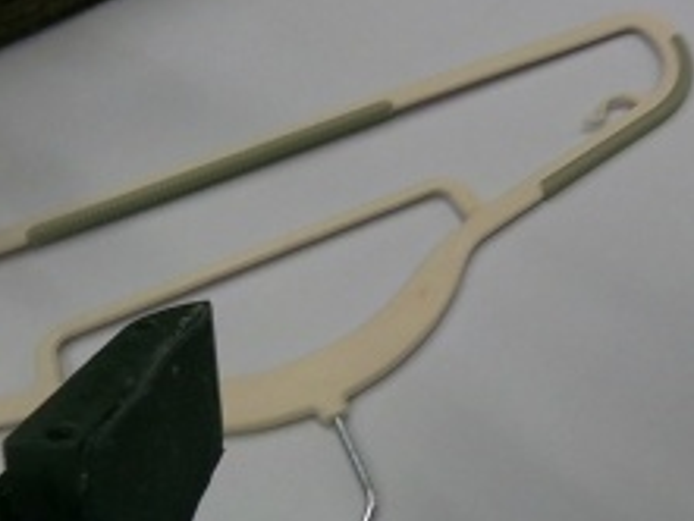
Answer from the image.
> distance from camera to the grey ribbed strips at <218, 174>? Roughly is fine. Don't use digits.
two hundred seventy-seven millimetres
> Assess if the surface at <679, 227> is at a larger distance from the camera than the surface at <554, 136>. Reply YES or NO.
NO
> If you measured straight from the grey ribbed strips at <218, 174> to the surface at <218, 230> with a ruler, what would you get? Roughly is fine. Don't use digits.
thirty-one millimetres
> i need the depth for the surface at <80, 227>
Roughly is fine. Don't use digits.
two hundred sixty-eight millimetres
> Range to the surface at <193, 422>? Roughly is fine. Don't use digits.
ninety-one millimetres
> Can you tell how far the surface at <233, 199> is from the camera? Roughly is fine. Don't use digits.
two hundred sixty-nine millimetres
